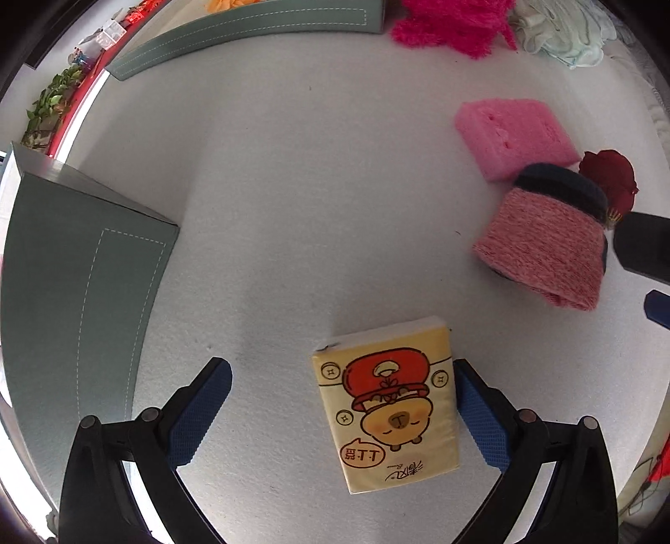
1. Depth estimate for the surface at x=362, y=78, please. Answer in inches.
4 in
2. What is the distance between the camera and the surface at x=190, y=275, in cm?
12 cm
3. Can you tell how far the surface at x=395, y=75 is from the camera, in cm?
11 cm
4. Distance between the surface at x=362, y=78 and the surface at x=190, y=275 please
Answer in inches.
6 in
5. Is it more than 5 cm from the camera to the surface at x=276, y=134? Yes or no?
Yes
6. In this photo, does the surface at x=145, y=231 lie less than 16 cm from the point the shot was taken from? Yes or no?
Yes
